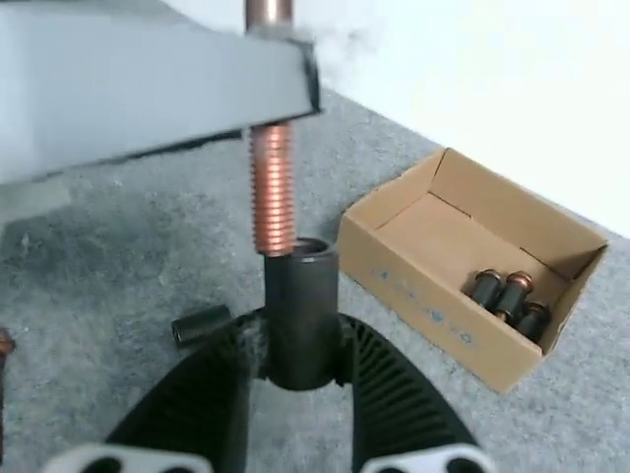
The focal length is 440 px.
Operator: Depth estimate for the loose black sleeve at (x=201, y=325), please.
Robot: 27.3 centimeters
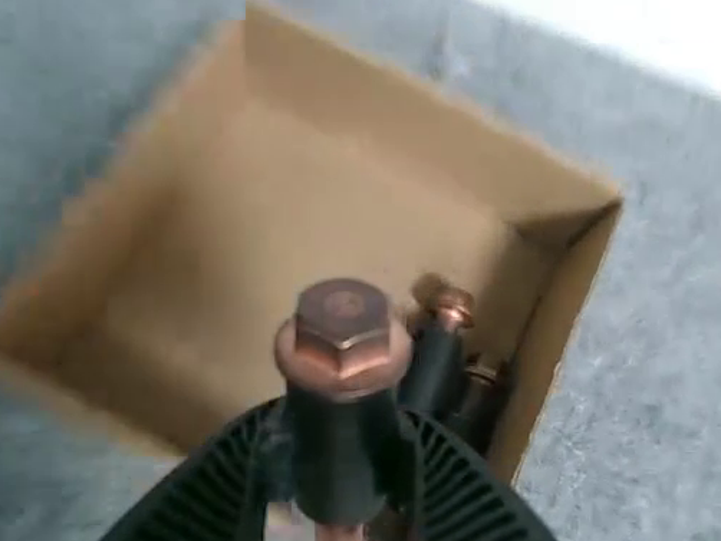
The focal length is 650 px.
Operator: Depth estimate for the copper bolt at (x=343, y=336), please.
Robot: 10.0 centimeters
